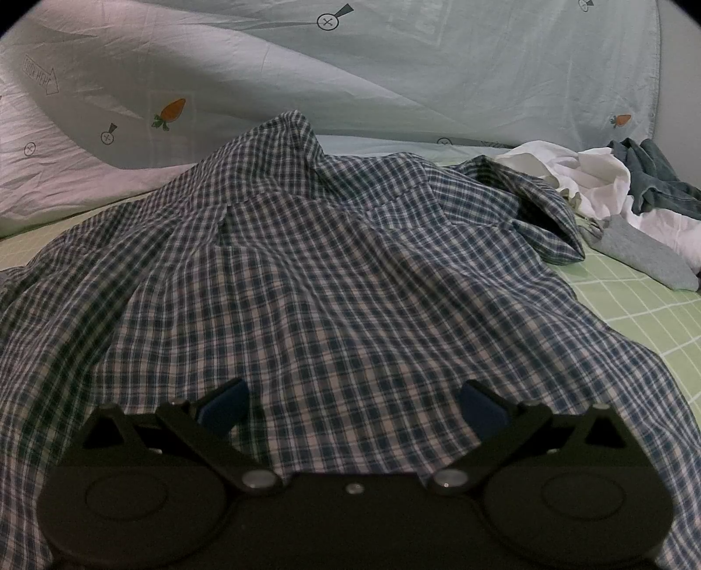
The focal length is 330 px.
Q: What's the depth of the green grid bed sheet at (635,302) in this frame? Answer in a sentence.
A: The depth is 21.1 centimeters.
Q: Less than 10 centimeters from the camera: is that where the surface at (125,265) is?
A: Nope.
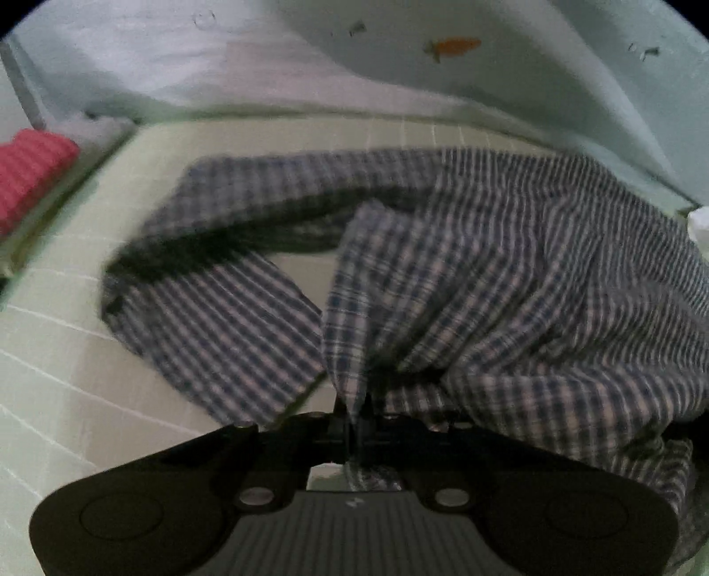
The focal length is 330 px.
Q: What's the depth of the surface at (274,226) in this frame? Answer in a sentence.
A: The depth is 21.9 centimeters.
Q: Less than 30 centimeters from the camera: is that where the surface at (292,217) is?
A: Yep.
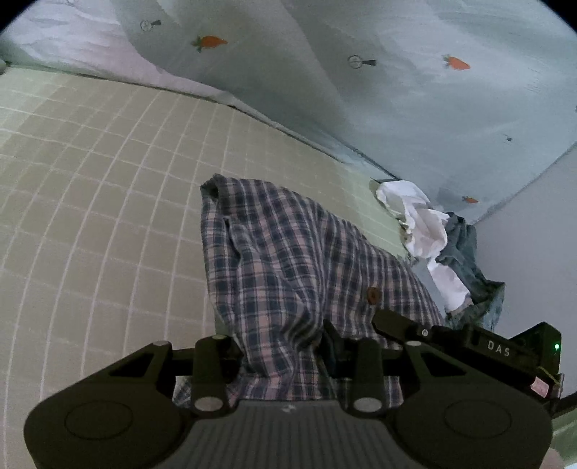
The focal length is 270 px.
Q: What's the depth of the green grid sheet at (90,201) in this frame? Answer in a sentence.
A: The depth is 24.9 centimeters.
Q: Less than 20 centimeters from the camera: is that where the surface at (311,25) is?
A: Nope.
